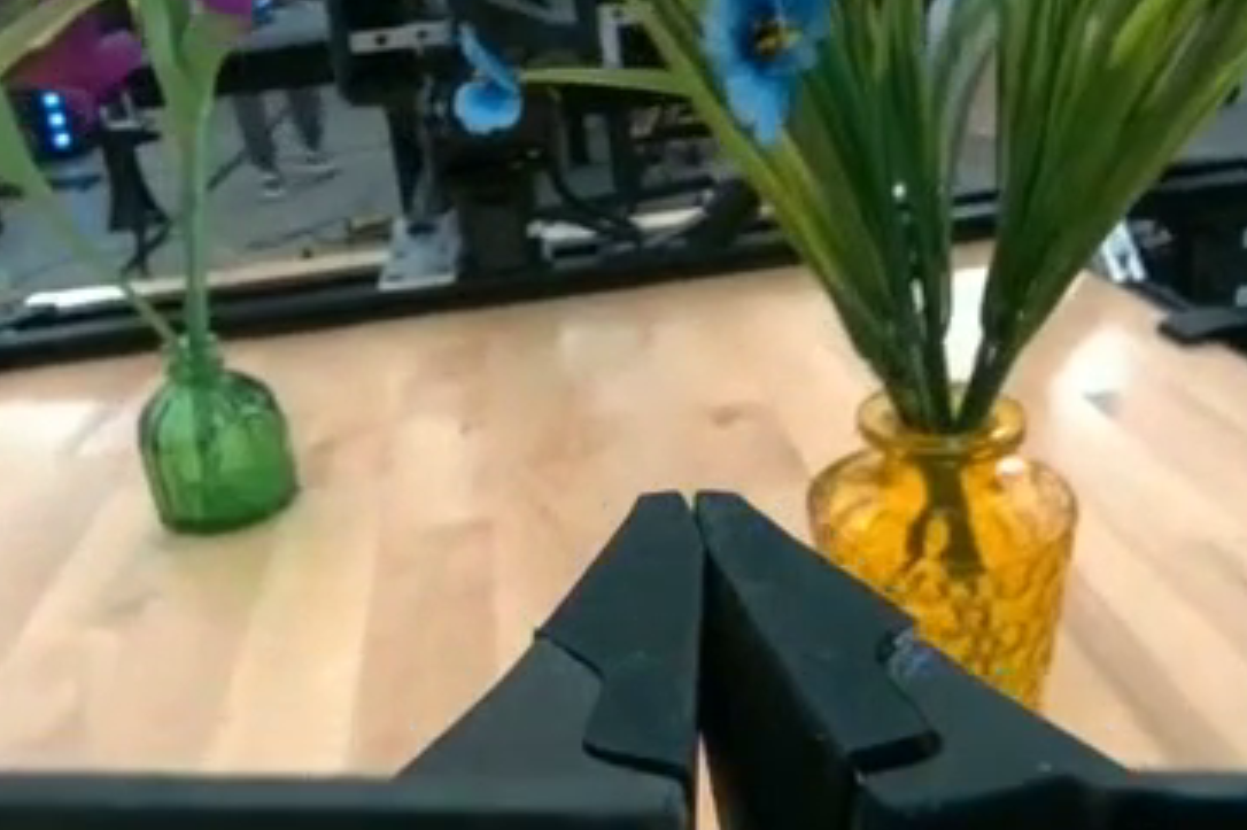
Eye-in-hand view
With x set to the yellow vase @ column 945, row 514's center column, would img[:, :x] contain the green vase @ column 211, row 425's center? Format: JSON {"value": "yes"}
Which way should I slide the picture under the crop box to centre the green vase @ column 211, row 425, left or right? Format: JSON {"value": "right"}
A puck slides from the yellow vase @ column 945, row 514 horizontally toward the right border of the image. Will it go over the image's central vertical line? Format: JSON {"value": "no"}
